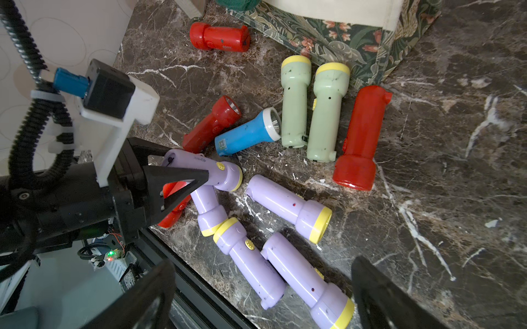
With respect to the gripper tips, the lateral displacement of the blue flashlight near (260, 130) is 0.5 cm to the left.
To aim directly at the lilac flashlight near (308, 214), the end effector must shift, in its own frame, down.
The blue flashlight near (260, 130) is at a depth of 27.2 cm.
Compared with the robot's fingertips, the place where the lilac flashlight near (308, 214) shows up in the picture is higher.
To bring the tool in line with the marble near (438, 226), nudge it right.
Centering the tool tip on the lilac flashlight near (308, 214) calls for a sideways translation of 5.5 cm to the right.
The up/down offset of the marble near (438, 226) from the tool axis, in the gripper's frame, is 6.6 cm down.
